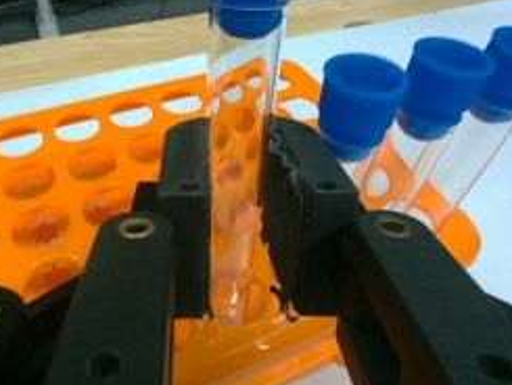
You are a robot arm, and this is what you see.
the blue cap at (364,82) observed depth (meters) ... 0.09
